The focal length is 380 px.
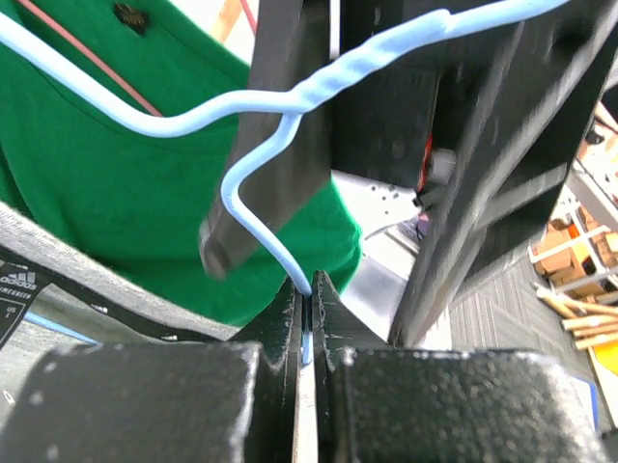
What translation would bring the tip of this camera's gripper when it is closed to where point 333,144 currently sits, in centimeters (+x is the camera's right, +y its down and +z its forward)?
(1.2, -5.9, 2.2)

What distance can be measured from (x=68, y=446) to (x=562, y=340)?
12.619 ft

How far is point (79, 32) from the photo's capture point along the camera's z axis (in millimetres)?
206

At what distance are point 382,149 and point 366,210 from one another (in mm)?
353

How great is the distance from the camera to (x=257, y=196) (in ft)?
0.455

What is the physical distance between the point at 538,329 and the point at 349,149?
3.367 m

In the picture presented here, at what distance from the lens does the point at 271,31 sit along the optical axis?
135mm

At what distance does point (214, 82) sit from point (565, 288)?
153.21 inches

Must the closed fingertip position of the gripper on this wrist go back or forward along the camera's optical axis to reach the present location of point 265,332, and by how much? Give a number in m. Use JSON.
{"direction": "back", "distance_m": 0.063}

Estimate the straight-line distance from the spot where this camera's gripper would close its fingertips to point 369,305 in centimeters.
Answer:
65.5

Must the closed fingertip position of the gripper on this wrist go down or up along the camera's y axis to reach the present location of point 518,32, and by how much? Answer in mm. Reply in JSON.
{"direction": "up", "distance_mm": 70}

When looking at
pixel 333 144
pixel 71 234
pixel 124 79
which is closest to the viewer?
pixel 333 144

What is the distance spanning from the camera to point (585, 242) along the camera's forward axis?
318.4cm

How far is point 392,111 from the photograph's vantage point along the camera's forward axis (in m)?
0.142

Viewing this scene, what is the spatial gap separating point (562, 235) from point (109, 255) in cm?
389.3

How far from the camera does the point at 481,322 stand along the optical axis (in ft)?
8.067

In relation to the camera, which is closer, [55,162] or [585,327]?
[55,162]

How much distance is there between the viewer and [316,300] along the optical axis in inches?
4.36

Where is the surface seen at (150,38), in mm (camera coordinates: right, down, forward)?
(-89, -108, 205)

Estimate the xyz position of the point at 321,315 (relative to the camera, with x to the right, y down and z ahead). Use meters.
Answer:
(0.002, 0.021, 0.097)

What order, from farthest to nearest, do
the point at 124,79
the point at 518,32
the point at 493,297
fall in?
the point at 493,297 → the point at 124,79 → the point at 518,32

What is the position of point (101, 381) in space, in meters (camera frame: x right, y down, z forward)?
(-0.018, 0.013, 0.033)

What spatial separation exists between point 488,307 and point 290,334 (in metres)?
2.854

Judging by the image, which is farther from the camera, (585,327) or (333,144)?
(585,327)

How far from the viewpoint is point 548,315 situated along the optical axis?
10.505 ft

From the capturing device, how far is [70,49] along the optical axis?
0.211 m

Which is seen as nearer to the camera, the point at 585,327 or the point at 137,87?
the point at 137,87
